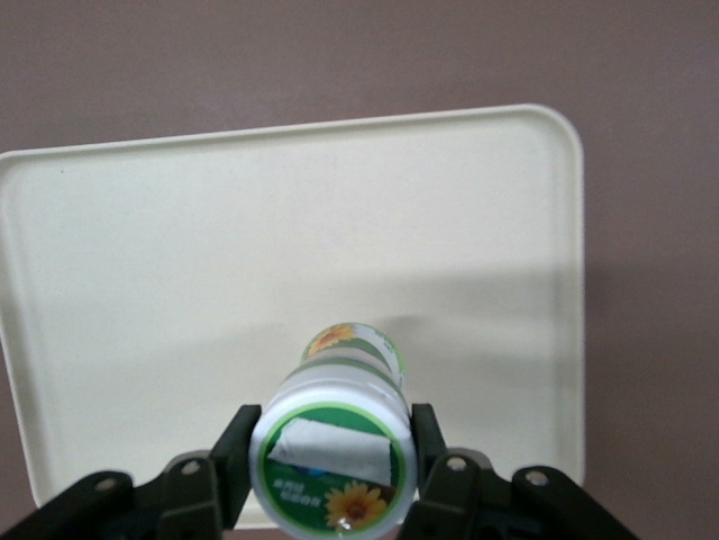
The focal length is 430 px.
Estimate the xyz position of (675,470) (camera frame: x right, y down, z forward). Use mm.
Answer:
(213, 137, 294)

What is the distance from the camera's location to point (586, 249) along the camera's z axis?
0.275m

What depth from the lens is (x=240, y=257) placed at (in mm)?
284

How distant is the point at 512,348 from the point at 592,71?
0.583 feet

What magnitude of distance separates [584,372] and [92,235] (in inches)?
13.40

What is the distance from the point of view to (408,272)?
0.281 m

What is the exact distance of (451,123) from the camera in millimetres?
266

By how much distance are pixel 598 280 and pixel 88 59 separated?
0.354 metres

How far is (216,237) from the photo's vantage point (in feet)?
0.928

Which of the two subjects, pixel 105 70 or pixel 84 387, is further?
pixel 84 387

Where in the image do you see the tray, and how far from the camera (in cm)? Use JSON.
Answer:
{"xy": [169, 258], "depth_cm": 28.6}

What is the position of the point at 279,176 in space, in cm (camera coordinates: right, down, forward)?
(-5.4, -6.0, 27.5)

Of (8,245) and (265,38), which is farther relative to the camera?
(8,245)

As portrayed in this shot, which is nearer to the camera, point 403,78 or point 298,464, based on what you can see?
point 298,464

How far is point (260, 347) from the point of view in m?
0.292

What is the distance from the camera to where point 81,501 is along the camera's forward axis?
0.093m

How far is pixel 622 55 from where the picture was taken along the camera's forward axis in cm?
25.7

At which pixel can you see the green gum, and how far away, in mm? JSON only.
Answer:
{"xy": [334, 448], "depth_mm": 131}

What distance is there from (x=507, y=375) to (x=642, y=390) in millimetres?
91
